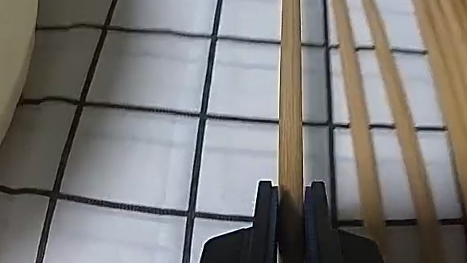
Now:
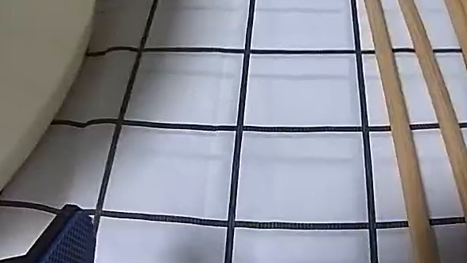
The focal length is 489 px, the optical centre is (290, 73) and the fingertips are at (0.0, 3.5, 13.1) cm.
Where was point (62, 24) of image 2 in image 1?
out of view
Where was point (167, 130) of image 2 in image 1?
[109, 210]
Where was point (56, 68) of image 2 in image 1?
out of view
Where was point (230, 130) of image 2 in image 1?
[180, 216]
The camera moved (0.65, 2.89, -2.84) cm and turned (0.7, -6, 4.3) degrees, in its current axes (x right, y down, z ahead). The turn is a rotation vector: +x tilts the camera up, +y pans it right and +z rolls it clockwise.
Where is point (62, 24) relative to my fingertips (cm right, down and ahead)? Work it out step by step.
Match in image 1: out of view, so can't triangulate
Depth ≈ 16.1 cm
Right of the camera ≈ -8.2 cm
Down from the camera ≈ -1.8 cm
Offset = (right, down, depth) - fingertips = (-8.2, -1.8, 16.1) - (0.0, 3.5, 13.1) = (-8.2, -5.3, 3.0) cm
Between the fingers? no
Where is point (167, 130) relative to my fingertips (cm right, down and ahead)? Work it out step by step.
Match in image 1: (109, 210)
Lens distortion: too large to triangulate
Depth ≈ 18.2 cm
Right of the camera = (x - centre x) * depth / focal length = (167 - 290) * 18.2 / 489 = -4.6 cm
Down from the camera = (y - centre y) * depth / focal length = (130 - 73) * 18.2 / 489 = 2.1 cm
Offset = (right, down, depth) - fingertips = (-4.6, 2.1, 18.2) - (0.0, 3.5, 13.1) = (-4.6, -1.4, 5.1) cm
Between the fingers? no
